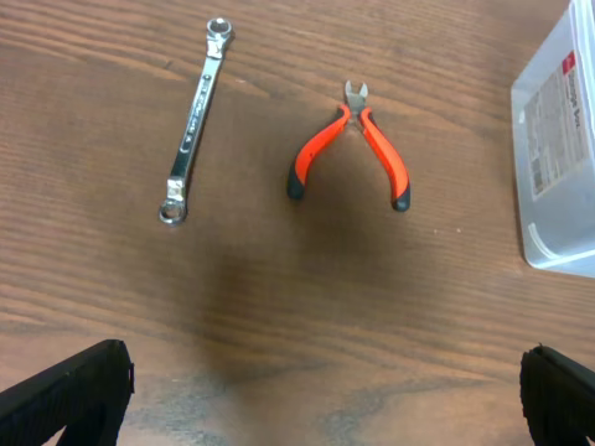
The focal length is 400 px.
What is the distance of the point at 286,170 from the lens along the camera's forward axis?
282mm

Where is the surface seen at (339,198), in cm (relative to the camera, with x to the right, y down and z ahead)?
(2.9, -1.7, 27.8)

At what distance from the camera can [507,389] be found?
24.1 centimetres

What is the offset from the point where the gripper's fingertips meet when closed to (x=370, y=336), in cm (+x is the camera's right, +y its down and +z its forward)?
(3.9, 3.6, 15.1)

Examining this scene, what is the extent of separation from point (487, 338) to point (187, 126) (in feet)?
0.81

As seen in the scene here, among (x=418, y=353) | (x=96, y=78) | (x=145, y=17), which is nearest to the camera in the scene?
(x=418, y=353)

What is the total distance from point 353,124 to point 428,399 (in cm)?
19.5

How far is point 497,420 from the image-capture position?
23.4 cm

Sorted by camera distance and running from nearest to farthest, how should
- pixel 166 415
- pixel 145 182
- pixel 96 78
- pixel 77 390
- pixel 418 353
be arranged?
pixel 77 390
pixel 166 415
pixel 418 353
pixel 145 182
pixel 96 78

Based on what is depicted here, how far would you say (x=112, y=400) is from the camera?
9.2cm

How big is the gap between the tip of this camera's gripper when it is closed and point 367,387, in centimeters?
15.8

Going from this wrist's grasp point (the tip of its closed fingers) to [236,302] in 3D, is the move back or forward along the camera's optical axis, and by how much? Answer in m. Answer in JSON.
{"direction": "forward", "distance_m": 0.152}

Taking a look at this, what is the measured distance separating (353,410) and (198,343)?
0.321 feet

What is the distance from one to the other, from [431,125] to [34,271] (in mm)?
286

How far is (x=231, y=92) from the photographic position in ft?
0.99

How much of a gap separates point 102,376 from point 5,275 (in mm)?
199

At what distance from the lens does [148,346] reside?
23.5 cm

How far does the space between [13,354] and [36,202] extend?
0.09m

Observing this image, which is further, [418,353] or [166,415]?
[418,353]

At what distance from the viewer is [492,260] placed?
0.27 m

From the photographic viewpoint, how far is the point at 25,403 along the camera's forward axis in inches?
2.69

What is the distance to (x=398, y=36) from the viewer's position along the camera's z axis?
33.7 cm

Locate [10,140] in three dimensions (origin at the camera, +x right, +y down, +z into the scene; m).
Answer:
(-0.186, -0.054, 0.273)

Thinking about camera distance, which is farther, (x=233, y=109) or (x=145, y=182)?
(x=233, y=109)

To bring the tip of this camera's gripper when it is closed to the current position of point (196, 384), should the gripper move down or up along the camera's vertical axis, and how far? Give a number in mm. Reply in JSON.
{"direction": "down", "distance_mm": 57}

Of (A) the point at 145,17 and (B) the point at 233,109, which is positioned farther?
(A) the point at 145,17

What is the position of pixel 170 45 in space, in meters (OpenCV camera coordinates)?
(-0.096, -0.135, 0.312)
